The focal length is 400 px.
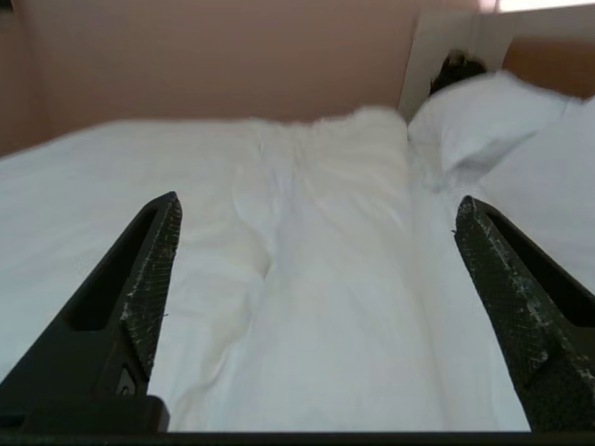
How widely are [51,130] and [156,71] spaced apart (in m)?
0.865

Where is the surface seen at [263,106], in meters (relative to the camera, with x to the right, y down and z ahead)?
(-0.212, -0.711, 2.447)

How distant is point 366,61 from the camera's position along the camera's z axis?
229.2 centimetres

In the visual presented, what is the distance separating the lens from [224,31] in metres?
2.283

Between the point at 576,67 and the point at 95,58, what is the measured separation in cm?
244.5

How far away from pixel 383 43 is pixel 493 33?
1.832 feet

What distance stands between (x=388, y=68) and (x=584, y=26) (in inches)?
43.17

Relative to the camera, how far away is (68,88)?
2.497m

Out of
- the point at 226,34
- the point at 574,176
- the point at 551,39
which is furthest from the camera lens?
the point at 226,34

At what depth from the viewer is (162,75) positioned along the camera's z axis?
2.415 m

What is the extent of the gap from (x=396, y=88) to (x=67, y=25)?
77.24 inches

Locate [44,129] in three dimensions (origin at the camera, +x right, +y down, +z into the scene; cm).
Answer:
(-167.6, -62.1, 262.0)

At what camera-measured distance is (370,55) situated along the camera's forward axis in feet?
7.472

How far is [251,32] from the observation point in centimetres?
227.4

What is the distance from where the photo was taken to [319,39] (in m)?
2.262

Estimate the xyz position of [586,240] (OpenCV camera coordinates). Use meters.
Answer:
(0.502, 0.030, 0.703)

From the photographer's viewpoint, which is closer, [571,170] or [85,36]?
[571,170]

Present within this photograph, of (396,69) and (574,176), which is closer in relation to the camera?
(574,176)

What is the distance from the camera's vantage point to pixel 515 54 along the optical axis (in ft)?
5.455

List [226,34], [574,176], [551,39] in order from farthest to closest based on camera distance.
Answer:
[226,34], [551,39], [574,176]

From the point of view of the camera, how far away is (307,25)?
88.00 inches

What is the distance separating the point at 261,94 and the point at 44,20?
1.341 metres
